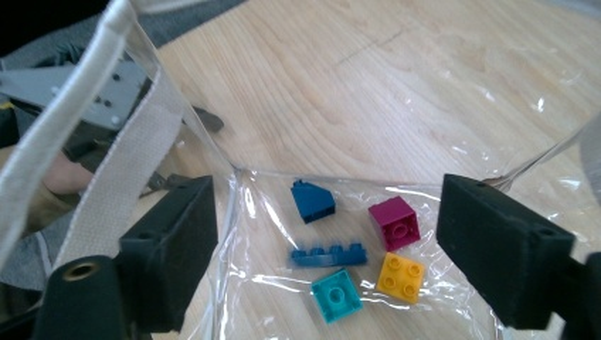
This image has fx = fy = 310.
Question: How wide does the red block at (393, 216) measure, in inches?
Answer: Close to 1.4 inches.

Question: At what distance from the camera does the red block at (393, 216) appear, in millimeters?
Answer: 257 millimeters.

